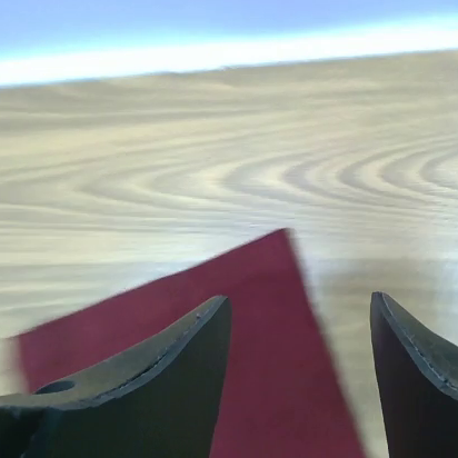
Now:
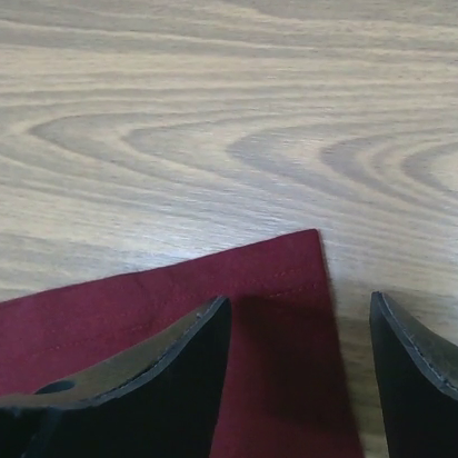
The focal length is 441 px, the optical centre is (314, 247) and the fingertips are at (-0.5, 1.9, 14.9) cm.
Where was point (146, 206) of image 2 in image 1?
[167, 229]
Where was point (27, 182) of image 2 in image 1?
[78, 225]
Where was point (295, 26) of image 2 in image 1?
[262, 92]
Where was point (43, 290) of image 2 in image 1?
[99, 301]
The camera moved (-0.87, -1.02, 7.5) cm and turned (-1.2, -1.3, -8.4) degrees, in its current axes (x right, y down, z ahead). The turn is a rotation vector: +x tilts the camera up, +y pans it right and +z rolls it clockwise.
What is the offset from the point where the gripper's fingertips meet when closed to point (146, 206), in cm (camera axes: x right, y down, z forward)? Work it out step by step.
In image 1: (167, 229)
Lens distortion: small
Corrected for the turn = (167, 229) rotated by (1.2, 1.3, 8.4) degrees = (183, 199)
Shift in x = 183 - 146 = 37 px
Pixels from centre = 183 - 314 = -131 px
Depth = (focal length × move right - pixels from centre × move ahead) / shift = (441 × (-0.87) - (-131) × 7.5) / 37 = (-383.67 - (-982.5)) / 37 = 598.83 / 37 = 16.2 cm
Right of the camera = (x - centre x) × depth / focal length = (146 - 314) × 16.2 / 441 = -6.2 cm
Down from the camera = (y - centre y) × depth / focal length = (206 - 247) × 16.2 / 441 = -1.5 cm
From the fingertips = (right, down, depth) - fingertips = (-6.2, -1.5, 16.2) - (-0.5, 1.9, 14.9) = (-5.7, -3.4, 1.3) cm
Between the fingers? no
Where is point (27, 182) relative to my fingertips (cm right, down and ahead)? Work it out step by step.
In image 1: (78, 225)
Lens distortion: small
Corrected for the turn = (78, 225) rotated by (1.2, 1.3, 8.4) degrees = (97, 183)
Shift in x = 97 - 27 = 70 px
Pixels from centre = 97 - 314 = -217 px
Depth = (focal length × move right - pixels from centre × move ahead) / shift = (441 × (-0.87) - (-217) × 7.5) / 70 = (-383.67 - (-1627.5)) / 70 = 1243.83 / 70 = 17.8 cm
Right of the camera ≈ -11.7 cm
Down from the camera ≈ -2.7 cm
From the fingertips = (right, down, depth) - fingertips = (-11.7, -2.7, 17.8) - (-0.5, 1.9, 14.9) = (-11.2, -4.6, 2.9) cm
Between the fingers? no
